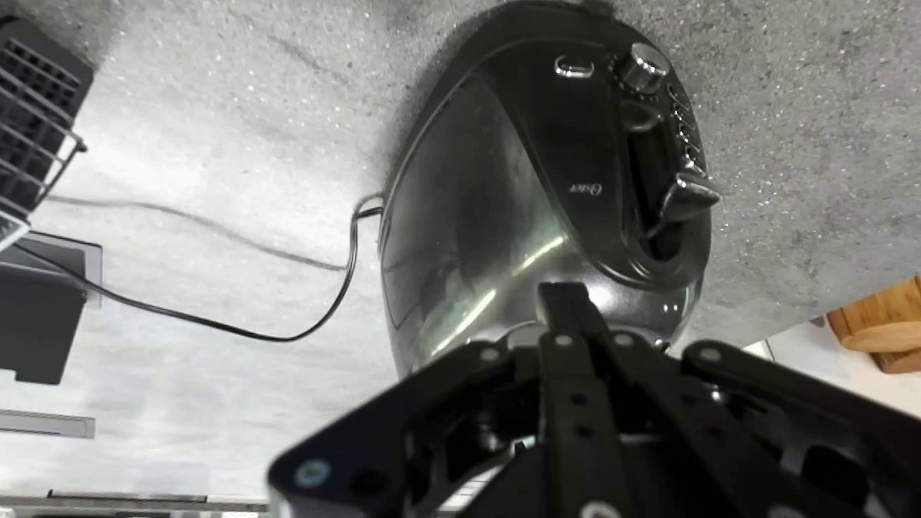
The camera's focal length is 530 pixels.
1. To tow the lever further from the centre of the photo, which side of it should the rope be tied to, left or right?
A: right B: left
A: right
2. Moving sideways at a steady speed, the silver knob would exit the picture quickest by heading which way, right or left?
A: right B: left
A: right
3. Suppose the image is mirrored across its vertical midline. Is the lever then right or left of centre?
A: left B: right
A: left
